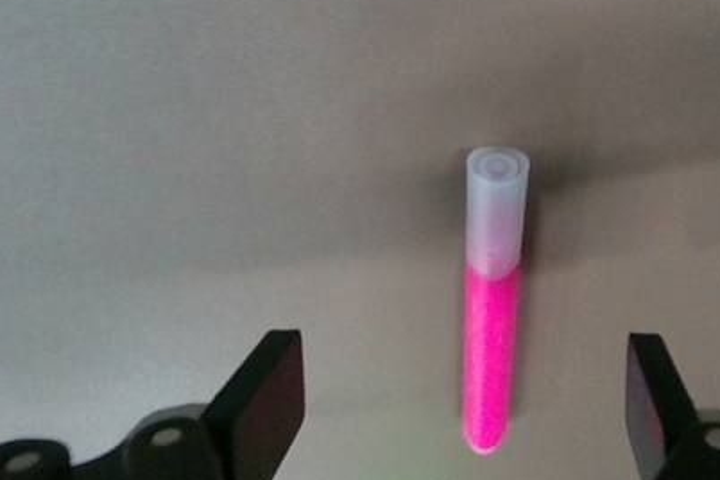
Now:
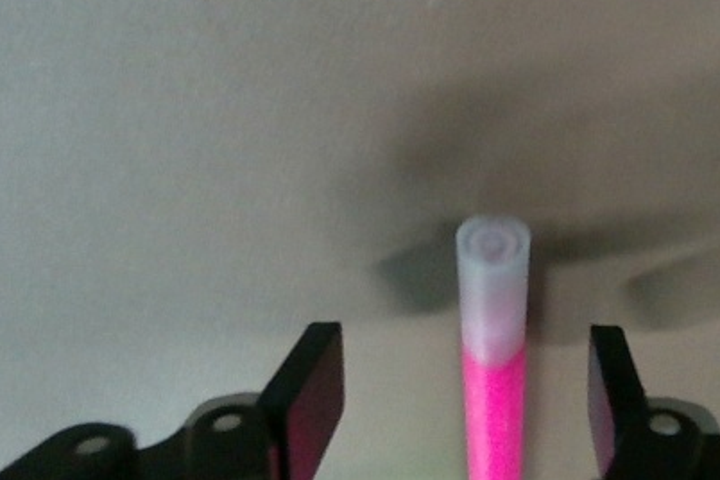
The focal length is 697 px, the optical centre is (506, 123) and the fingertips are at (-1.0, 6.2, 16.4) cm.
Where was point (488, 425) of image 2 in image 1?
[484, 338]
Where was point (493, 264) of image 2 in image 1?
[498, 182]
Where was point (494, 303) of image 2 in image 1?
[496, 219]
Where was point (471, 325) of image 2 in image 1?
[476, 238]
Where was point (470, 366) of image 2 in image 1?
[471, 278]
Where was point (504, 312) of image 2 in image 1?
[505, 229]
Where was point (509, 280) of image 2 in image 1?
[510, 199]
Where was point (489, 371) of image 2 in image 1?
[489, 285]
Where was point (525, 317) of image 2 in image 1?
[522, 235]
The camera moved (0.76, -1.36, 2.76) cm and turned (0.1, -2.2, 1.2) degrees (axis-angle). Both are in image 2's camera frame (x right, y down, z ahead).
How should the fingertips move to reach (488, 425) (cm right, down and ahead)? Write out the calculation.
Same point in image 1: (484, 338)
Lens distortion: small
With the camera's turn undone = (484, 338) rotated by (-0.1, 2.2, -1.2) degrees = (515, 339)
Shift in y = 339 − 425 = -86 px
Pixels from centre = 339 − 123 = 216 px
Depth = (focal length × move down − pixels from centre × move ahead) / shift = (697 × (-1.36) − 216 × 2.76) / (-86) = (-947.92 − 596.16) / (-86) = -1544.08 / (-86) = 18.0 cm
Right of the camera = (x − centre x) × depth / focal length = (488 − 506) × 18.0 / 697 = -0.5 cm
Down from the camera = (y − centre y) × depth / focal length = (425 − 123) × 18.0 / 697 = 7.8 cm
From the fingertips = (right, down, depth) − fingertips = (-0.5, 7.8, 18.0) − (-1.0, 6.2, 16.4) = (0.5, 1.6, 1.6) cm
Would closing now pinch that exact spot? maybe
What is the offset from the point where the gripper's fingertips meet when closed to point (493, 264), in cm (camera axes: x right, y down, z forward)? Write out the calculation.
Same point in image 1: (498, 182)
Lens distortion: small
With the camera's turn undone = (498, 182) rotated by (-0.1, 2.2, -1.2) degrees = (526, 183)
Shift in y = 183 − 264 = -81 px
Pixels from centre = 183 − 123 = 60 px
Depth = (focal length × move down − pixels from centre × move ahead) / shift = (697 × (-1.36) − 60 × 2.76) / (-81) = (-947.92 − 165.6) / (-81) = -1113.52 / (-81) = 13.7 cm
Right of the camera = (x − centre x) × depth / focal length = (493 − 506) × 13.7 / 697 = -0.3 cm
Down from the camera = (y − centre y) × depth / focal length = (264 − 123) × 13.7 / 697 = 2.8 cm
From the fingertips = (right, down, depth) − fingertips = (-0.3, 2.8, 13.7) − (-1.0, 6.2, 16.4) = (0.7, -3.4, -2.7) cm
Would closing now pinch that exact spot? no
